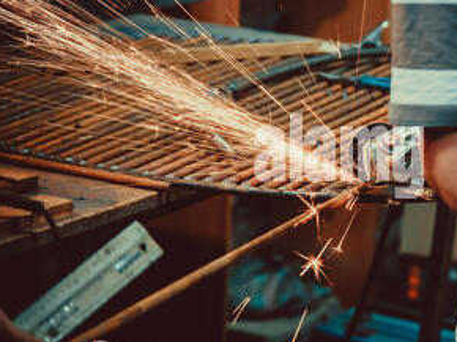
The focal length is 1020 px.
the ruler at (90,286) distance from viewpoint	1196 mm.
